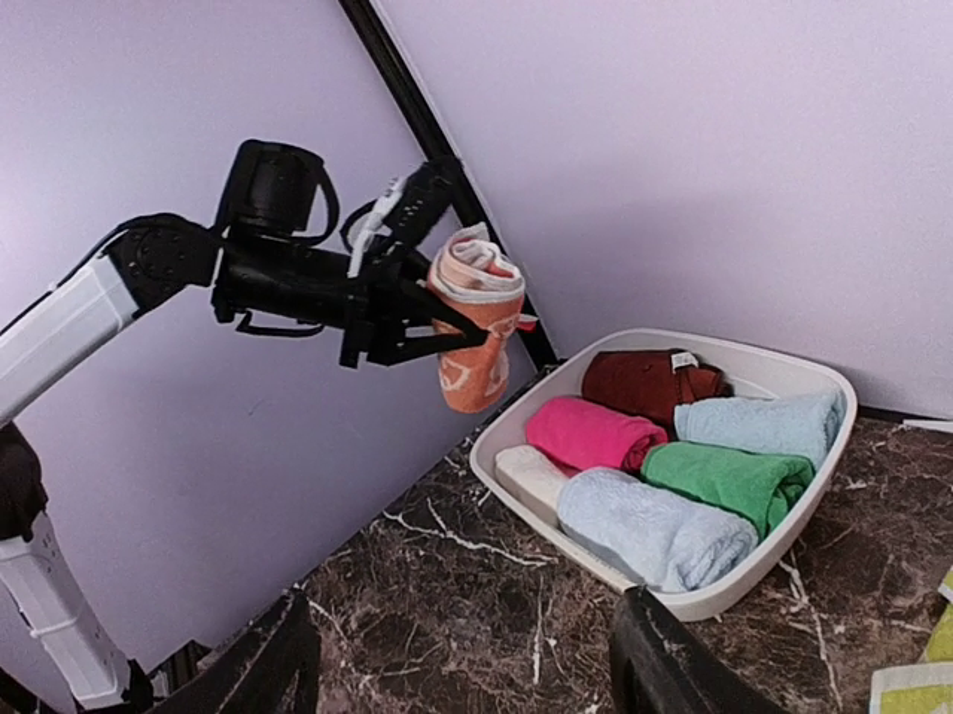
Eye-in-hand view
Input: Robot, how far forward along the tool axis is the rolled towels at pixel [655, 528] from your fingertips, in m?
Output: Approx. 0.194 metres.
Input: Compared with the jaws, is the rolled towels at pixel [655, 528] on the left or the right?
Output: Right.
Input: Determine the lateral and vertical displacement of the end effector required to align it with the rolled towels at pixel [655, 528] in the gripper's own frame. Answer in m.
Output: Right by 0.141 metres; down by 0.173 metres.
